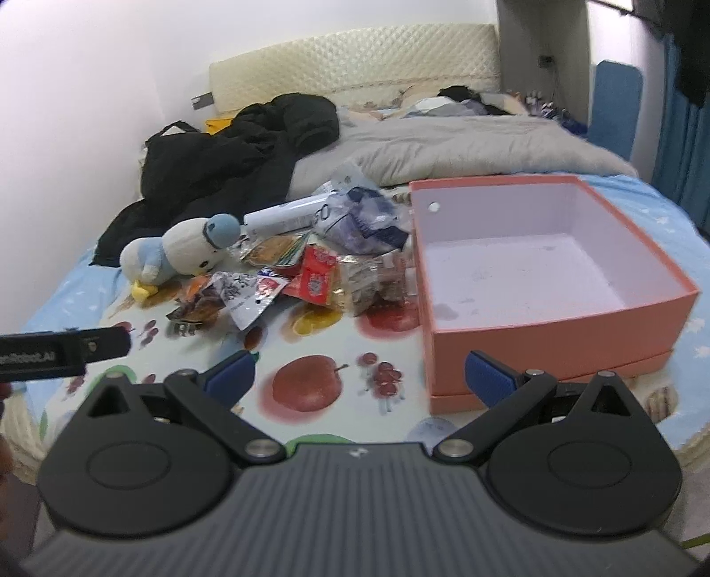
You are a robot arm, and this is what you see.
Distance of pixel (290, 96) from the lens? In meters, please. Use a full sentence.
Pixel (290, 96) has a depth from the camera of 0.876 meters.

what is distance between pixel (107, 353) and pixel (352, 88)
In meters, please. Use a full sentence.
Measured in 3D, the distance from pixel (107, 353) to pixel (352, 88) is 1.939 meters.

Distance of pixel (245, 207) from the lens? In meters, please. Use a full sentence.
The depth of pixel (245, 207) is 0.721 meters.

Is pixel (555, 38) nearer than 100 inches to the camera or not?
yep

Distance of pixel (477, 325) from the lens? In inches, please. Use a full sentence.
Relative to the camera, pixel (477, 325) sits at a depth of 15.4 inches.

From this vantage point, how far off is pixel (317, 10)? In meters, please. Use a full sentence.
In camera coordinates, pixel (317, 10) has a depth of 1.490 meters.

